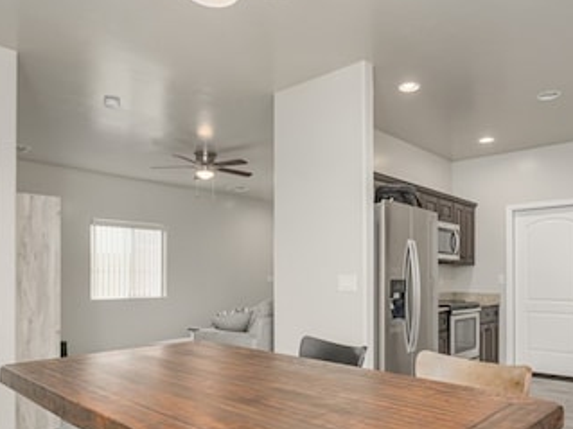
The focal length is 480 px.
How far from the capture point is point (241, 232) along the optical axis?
377 inches

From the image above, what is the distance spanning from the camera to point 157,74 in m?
4.13

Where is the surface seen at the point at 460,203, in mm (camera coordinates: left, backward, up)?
(-2180, -5774, 114)

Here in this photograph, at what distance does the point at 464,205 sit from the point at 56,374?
17.1 feet

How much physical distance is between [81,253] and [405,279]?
5333mm

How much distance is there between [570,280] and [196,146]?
484cm

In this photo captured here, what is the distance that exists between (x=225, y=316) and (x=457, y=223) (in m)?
2.98

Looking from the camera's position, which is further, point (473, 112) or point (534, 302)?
point (534, 302)

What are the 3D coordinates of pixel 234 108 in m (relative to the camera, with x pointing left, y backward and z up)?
(0.47, -4.89, 0.99)

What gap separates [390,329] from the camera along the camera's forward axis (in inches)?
139

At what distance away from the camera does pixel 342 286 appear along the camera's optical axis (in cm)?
357

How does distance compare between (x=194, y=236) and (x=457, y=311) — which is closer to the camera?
(x=457, y=311)

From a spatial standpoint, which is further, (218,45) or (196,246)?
(196,246)

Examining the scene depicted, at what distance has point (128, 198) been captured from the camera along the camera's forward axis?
26.2 feet

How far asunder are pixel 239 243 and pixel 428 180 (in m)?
4.63

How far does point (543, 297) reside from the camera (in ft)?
17.8

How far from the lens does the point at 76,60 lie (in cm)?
393

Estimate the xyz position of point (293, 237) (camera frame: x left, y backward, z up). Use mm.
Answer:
(-78, -3997, -216)

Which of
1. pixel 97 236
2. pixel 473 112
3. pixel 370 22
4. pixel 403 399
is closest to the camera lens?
pixel 403 399

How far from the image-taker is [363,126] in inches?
141

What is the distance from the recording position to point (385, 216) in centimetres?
365

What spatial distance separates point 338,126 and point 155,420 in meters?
3.00

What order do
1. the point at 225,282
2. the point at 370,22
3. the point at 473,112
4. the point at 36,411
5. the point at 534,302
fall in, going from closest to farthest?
the point at 370,22 → the point at 36,411 → the point at 473,112 → the point at 534,302 → the point at 225,282
